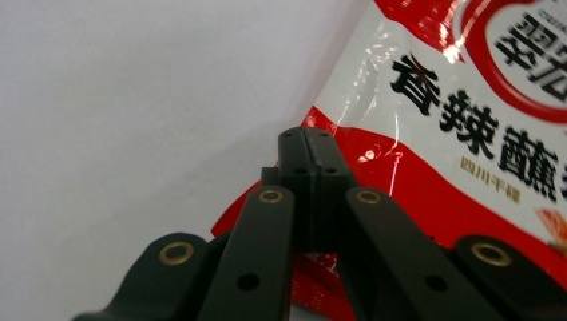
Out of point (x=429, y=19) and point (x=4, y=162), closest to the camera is point (x=4, y=162).
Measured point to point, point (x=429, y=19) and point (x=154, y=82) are 14 cm apart.
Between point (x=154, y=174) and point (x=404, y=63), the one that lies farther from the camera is point (x=404, y=63).
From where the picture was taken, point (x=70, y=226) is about 9 cm away.
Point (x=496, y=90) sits 15 cm from the camera.
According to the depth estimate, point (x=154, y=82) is 12 cm from the camera.
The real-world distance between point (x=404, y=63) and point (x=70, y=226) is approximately 15 cm.
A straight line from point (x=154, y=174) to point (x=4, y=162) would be 5 cm long.
